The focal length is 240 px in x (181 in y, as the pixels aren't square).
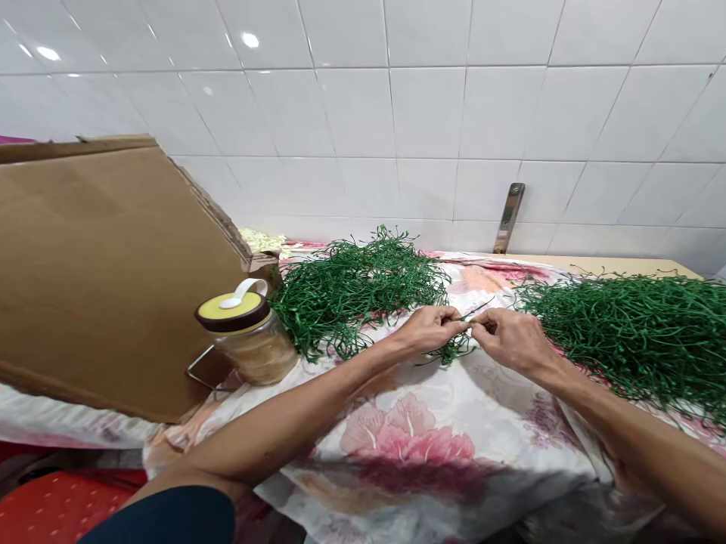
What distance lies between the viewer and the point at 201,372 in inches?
16.00

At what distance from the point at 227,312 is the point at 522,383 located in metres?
0.399

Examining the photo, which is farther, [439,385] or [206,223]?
[206,223]

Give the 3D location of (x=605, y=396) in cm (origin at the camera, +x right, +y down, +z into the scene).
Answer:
(25.4, 17.7, 20.0)

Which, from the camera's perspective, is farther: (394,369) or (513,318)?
(394,369)

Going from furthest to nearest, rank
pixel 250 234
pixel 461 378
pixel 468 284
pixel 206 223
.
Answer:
pixel 250 234, pixel 468 284, pixel 206 223, pixel 461 378

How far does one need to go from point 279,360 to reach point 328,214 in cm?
53.1

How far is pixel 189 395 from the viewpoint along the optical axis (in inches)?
15.54

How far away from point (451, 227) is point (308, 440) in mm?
630

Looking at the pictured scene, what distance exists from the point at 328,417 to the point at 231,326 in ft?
0.578

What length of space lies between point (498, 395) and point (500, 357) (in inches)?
3.67

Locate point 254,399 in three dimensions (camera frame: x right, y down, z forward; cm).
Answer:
(-13.9, 23.1, 39.1)

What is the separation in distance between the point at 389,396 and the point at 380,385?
25 mm

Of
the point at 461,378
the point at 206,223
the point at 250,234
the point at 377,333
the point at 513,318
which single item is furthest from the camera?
the point at 250,234

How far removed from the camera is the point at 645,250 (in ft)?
1.683

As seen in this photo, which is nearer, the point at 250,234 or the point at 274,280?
the point at 274,280

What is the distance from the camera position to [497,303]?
460 mm

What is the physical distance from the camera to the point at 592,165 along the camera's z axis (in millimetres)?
435

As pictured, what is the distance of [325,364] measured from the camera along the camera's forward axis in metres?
0.425

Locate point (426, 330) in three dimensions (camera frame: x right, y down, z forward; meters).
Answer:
(0.083, 0.099, 0.303)

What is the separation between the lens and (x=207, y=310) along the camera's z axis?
320 millimetres

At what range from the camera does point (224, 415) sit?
37.7cm

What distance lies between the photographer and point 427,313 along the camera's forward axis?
32.8 cm
